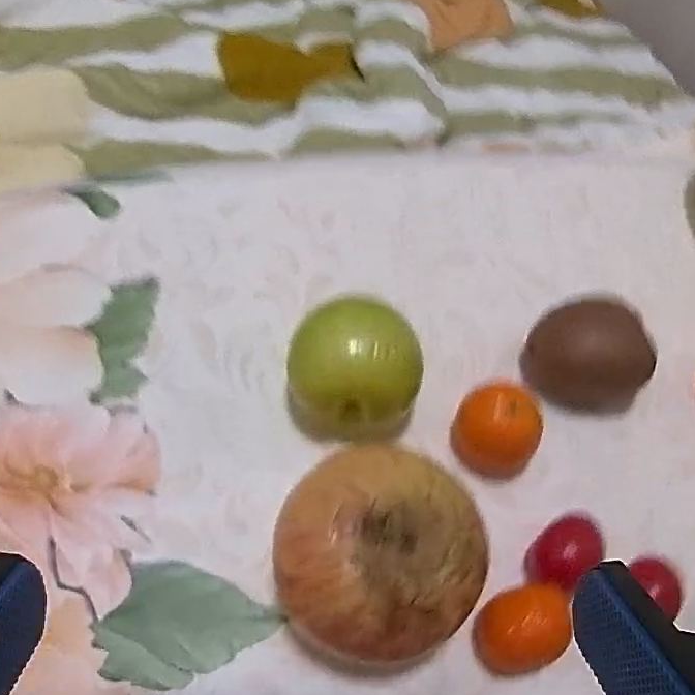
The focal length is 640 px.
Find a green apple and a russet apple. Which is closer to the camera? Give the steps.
Green apple: pixel (353, 366), depth: about 23.3 cm
Russet apple: pixel (381, 554), depth: about 18.0 cm
Compare the depths: 18.0 < 23.3
Closer: russet apple
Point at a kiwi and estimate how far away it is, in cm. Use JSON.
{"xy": [588, 351], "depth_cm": 26.4}
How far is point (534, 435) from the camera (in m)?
0.249
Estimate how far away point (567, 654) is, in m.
0.224
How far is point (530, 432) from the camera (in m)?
0.248
